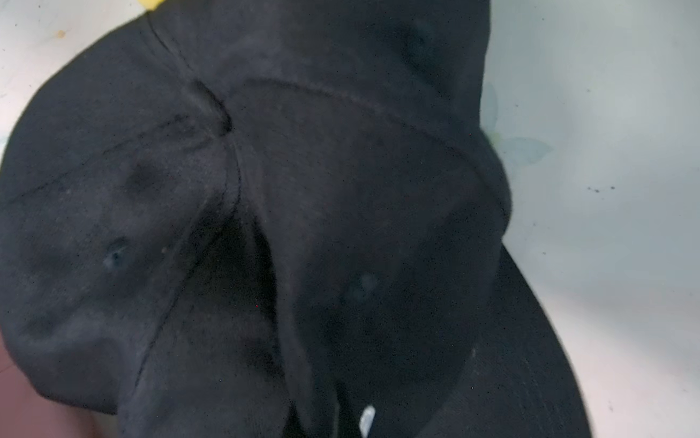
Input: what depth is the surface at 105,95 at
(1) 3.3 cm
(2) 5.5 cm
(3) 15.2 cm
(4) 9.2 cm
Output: (4)
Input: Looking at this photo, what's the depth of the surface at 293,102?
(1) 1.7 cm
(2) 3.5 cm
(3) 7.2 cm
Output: (3)
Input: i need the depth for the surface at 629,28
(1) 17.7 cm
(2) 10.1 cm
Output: (1)
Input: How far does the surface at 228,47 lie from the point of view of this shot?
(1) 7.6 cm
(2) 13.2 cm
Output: (1)
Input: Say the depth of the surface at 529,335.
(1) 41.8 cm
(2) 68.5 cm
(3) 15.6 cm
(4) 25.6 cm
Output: (3)
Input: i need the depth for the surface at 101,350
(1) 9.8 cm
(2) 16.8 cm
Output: (1)
